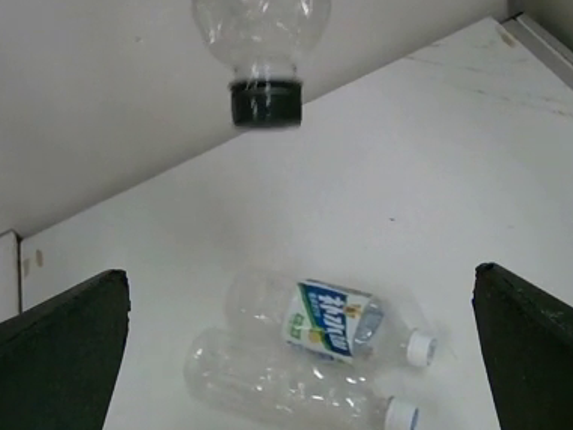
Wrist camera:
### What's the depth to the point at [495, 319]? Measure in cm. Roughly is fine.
13

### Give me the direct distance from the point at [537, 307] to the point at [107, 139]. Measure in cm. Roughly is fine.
71

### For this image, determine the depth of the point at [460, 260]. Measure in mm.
575

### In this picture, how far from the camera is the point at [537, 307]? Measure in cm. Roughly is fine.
11

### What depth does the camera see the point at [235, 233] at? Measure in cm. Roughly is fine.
69

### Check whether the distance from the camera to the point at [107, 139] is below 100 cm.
yes

